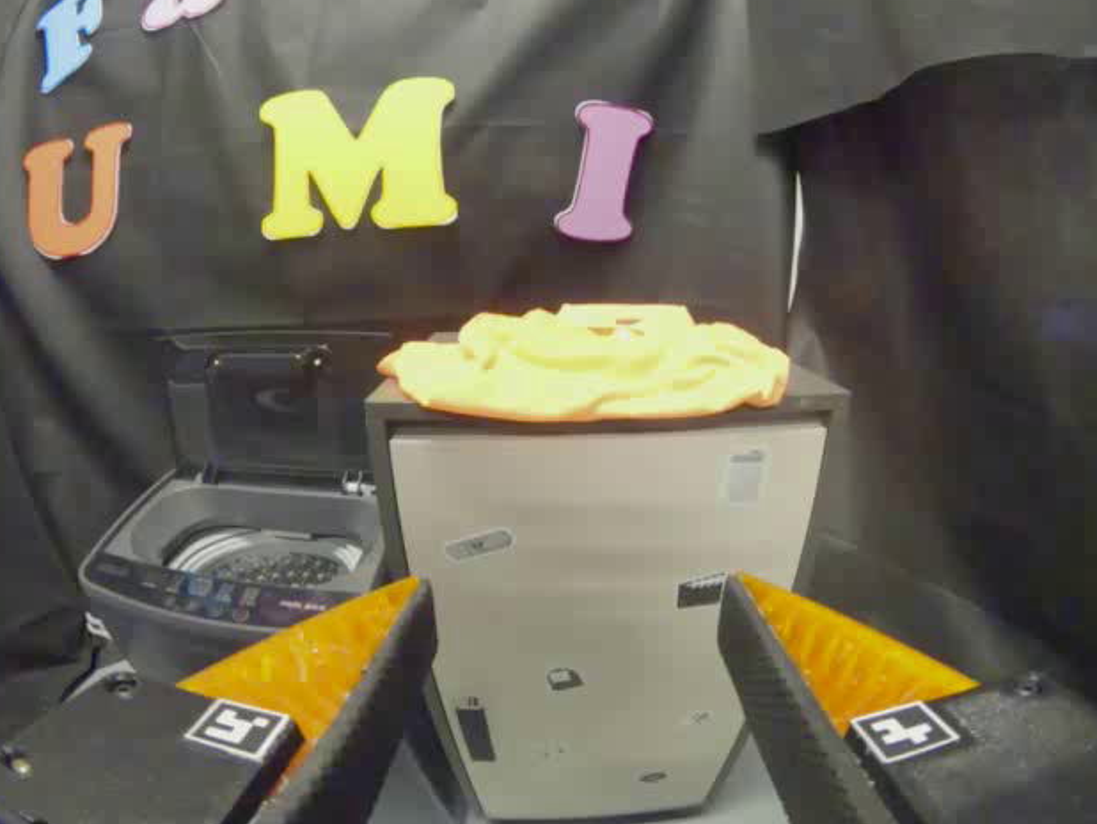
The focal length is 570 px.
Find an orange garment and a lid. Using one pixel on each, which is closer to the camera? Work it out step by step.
Orange garment: pixel (593, 361), depth ≈ 44.1 cm
Lid: pixel (268, 388), depth ≈ 66.1 cm
Comparison: 44.1 < 66.1
Closer: orange garment
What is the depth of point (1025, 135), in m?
0.457
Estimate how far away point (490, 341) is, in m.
0.478
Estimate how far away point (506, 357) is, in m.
0.454
